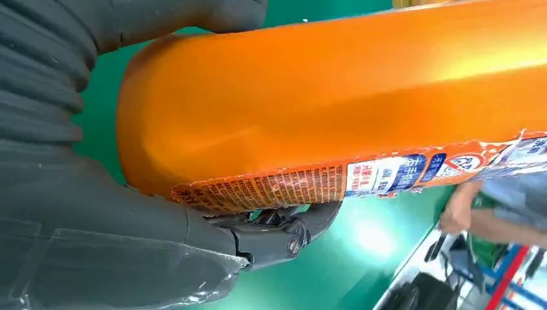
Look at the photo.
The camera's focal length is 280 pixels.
Query: how far away is the surface at (344, 217) from the camera in this shot
A: 44.1 centimeters
B: 22.6 centimeters
Result: A
Query: how far away is the surface at (462, 239) from the camera in this shot
A: 148.6 centimeters
B: 96.6 centimeters
Result: B
Query: how far away is the surface at (115, 64) from the camera in this shot
A: 18.5 centimeters
B: 29.7 centimeters
C: 11.5 centimeters
Result: A
Query: how far away is the surface at (271, 294) from the camera in this shot
A: 23.5 centimeters
B: 39.0 centimeters
Result: B
Query: how far away is the surface at (277, 295) from the camera in this shot
A: 40.0 centimeters
B: 19.9 centimeters
C: 4.9 centimeters
D: 9.9 centimeters
Result: A
Query: how far away is the surface at (353, 227) from the camera in this shot
A: 101.3 centimeters
B: 47.1 centimeters
Result: B
Query: I want to know how far the surface at (346, 272) is from the camera.
A: 52.1 centimeters
B: 25.4 centimeters
C: 106.9 centimeters
D: 12.4 centimeters
Result: A
